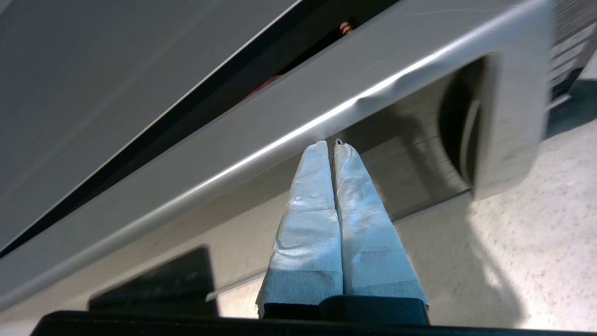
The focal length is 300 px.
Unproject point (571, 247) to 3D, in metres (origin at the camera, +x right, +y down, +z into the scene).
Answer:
(0.259, 0.074, 0.280)

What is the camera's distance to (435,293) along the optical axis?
0.323 m

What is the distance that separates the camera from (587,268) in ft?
0.889

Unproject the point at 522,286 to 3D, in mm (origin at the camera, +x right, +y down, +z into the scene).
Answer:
(220, 116, 290)

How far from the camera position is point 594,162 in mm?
287

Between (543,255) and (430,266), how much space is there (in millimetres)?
105

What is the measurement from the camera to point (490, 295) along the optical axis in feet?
0.983

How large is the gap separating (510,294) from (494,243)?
1.96 inches

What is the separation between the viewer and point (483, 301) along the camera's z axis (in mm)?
301

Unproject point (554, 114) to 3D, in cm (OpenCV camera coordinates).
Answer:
(26.8, -5.8, 30.8)

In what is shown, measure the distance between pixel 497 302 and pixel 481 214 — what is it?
0.290 feet

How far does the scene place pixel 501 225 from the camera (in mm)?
310

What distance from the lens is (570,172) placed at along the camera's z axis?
0.294 meters

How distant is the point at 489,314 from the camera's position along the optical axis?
0.296m

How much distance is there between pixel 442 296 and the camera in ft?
1.048

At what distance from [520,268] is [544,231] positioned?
0.144 ft
